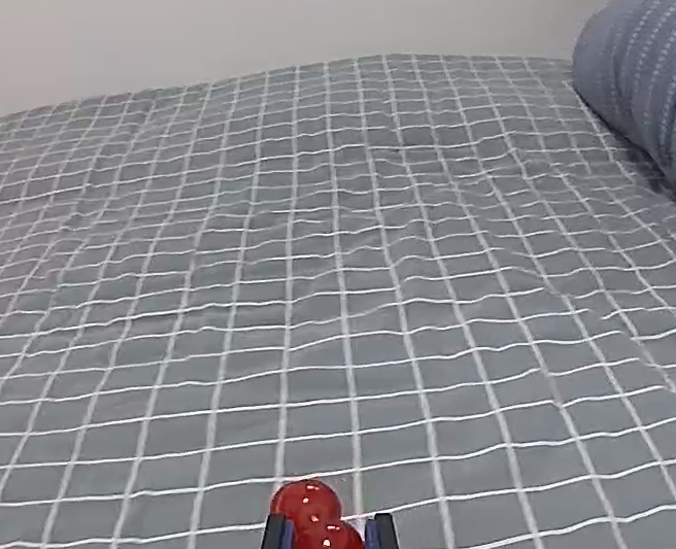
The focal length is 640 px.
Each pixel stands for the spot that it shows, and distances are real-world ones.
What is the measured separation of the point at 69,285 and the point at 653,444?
1.843 feet

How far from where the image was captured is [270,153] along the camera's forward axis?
0.849m

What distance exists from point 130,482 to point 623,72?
0.754m

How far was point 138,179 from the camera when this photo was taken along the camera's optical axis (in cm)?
83.4

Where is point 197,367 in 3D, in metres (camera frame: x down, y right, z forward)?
(0.072, -0.111, 0.490)

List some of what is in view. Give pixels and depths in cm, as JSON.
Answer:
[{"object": "grey checked bed", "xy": [319, 328], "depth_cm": 52.9}]

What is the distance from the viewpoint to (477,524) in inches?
13.16

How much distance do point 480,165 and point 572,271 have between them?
26.9cm

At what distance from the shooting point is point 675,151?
66.7cm

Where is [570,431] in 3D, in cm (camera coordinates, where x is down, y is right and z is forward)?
(10.1, 15.6, 39.6)

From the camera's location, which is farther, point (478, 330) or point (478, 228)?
point (478, 228)

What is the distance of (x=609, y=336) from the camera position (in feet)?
1.598

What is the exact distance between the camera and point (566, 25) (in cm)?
103.8

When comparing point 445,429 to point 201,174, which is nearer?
point 445,429

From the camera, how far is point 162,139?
3.013 feet

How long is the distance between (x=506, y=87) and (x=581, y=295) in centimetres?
52.0

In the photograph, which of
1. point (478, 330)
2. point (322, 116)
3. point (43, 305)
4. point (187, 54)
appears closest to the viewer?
point (478, 330)

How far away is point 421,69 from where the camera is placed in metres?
1.009
